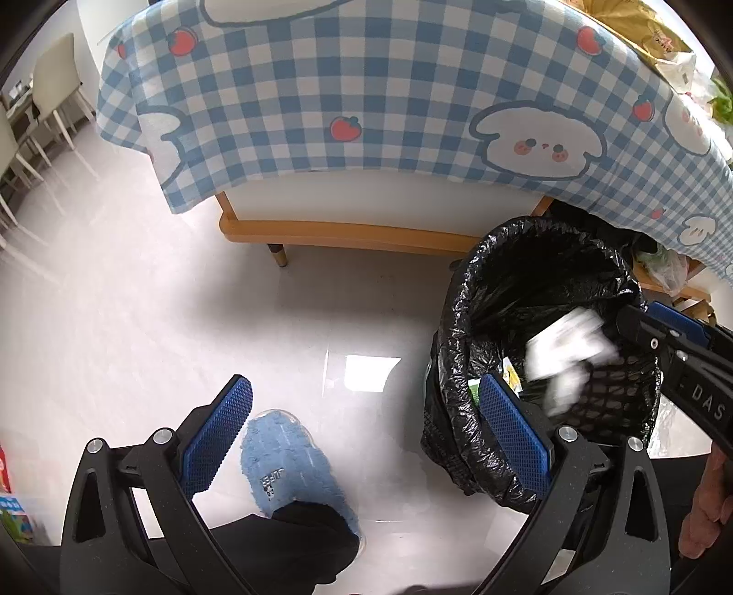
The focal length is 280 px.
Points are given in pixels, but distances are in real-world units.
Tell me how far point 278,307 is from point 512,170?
41.0cm

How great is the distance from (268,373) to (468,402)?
13.84 inches

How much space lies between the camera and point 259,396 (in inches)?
16.48

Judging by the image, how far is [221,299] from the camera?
47.8cm

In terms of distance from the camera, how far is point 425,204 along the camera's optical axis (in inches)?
11.71

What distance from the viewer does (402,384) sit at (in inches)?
17.09

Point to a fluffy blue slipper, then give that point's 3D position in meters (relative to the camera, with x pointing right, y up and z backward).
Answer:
(289,458), at (-0.101, -0.214, -0.330)

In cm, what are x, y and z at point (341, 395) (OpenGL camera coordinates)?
(-3.6, -14.9, -42.5)

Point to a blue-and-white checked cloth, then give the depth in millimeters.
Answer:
(367,92), 150 millimeters

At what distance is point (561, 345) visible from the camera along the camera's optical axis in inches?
12.93

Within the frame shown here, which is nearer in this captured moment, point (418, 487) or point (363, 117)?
point (363, 117)

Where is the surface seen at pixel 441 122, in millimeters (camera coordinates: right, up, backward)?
(56, 128, -169)

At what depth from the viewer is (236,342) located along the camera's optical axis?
0.450m

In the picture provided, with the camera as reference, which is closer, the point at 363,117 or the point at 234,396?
the point at 234,396

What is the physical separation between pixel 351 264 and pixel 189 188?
343 mm

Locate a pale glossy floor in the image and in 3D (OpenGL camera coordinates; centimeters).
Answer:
(138,298), at (-49.8, 0.5, -47.5)

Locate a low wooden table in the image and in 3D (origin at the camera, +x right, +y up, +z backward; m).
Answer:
(348,231), at (-0.019, 0.085, -0.341)

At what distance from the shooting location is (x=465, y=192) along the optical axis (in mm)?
269

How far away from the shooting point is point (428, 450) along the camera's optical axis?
0.225m

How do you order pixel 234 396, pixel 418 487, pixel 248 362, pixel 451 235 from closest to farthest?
pixel 234 396 < pixel 451 235 < pixel 418 487 < pixel 248 362

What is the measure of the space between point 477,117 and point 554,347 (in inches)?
13.10
